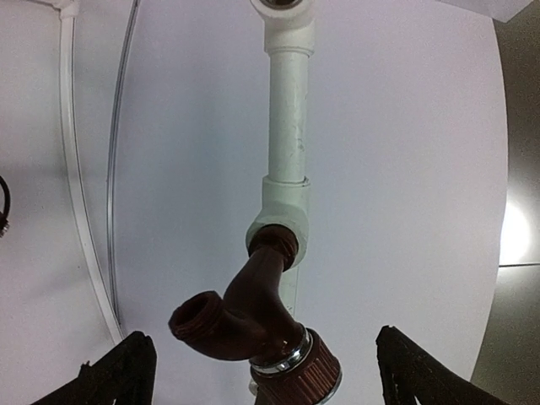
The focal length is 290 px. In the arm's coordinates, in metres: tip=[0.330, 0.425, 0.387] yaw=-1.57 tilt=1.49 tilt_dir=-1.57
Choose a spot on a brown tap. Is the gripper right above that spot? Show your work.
Brown tap: pixel (253, 316)
Going straight down, the gripper lands at: (270, 348)
Gap right in the picture ≈ 0.006 m (as if seen from straight overhead; perspective puts the point's pixel left of the landing spot)
Gap up in the picture ≈ 0.010 m
Picture right, in the arm's axes = (cos(yaw), sin(yaw)) = (cos(-1.57), sin(-1.57)) = (0.001, -1.000)
Picture up, in the arm's axes = (-sin(yaw), cos(yaw)) = (1.000, 0.001)
Move = gap right × picture right + gap up × picture up = 0.006 × (0.001, -1.000) + 0.010 × (1.000, 0.001) = (0.010, -0.006) m
Goal = tip + move = (0.330, 0.425) + (0.010, -0.006) = (0.340, 0.419) m
Distance to move = √(0.010² + (-0.006)²) = 0.012 m
Lined up (within 0.02 m)? 0.012 < 0.02, so yes
